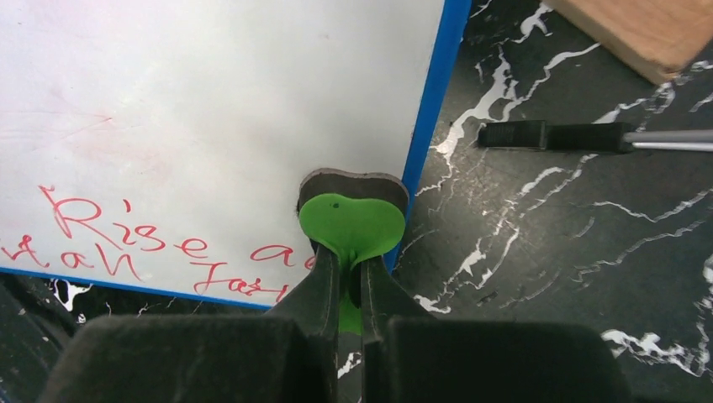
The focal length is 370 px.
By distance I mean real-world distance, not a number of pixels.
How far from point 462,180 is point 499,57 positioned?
0.237ft

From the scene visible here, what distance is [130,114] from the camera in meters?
0.12

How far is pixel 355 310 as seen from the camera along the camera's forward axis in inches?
4.65

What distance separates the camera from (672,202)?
199 millimetres

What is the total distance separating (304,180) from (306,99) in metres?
0.03

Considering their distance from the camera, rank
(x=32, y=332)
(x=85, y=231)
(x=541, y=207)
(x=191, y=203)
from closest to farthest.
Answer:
(x=191, y=203) < (x=85, y=231) < (x=541, y=207) < (x=32, y=332)

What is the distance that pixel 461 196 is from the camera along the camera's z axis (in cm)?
21.6

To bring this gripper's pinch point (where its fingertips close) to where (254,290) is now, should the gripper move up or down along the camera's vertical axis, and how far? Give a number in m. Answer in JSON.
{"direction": "down", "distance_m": 0.031}

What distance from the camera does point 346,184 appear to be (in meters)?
0.12

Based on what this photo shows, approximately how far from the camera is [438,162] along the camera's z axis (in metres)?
0.22

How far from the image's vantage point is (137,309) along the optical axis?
0.25m

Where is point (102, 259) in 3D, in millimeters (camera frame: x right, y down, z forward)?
(-144, 30, 204)

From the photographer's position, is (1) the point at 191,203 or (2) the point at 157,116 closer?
(2) the point at 157,116

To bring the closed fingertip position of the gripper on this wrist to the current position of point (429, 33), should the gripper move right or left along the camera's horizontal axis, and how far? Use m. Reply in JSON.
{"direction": "right", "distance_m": 0.026}

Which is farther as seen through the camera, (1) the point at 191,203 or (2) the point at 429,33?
(1) the point at 191,203

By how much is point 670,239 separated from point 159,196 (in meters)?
0.26

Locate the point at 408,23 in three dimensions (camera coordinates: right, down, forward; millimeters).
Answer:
(12, -44, 89)

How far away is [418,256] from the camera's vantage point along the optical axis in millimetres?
223

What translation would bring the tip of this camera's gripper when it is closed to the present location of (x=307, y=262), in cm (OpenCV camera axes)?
(-1.7, 1.0, 3.0)

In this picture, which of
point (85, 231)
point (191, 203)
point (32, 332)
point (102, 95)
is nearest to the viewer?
point (102, 95)

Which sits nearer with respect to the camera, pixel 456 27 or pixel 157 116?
pixel 456 27

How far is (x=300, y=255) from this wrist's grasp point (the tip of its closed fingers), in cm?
3.3

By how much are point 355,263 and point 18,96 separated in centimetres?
12.5

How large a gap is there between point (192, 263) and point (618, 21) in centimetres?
25.5

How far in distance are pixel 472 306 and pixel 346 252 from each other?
132 mm

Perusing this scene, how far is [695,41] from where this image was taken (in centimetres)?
18.0

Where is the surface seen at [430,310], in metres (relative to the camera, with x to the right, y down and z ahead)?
(0.045, 0.065, 0.224)
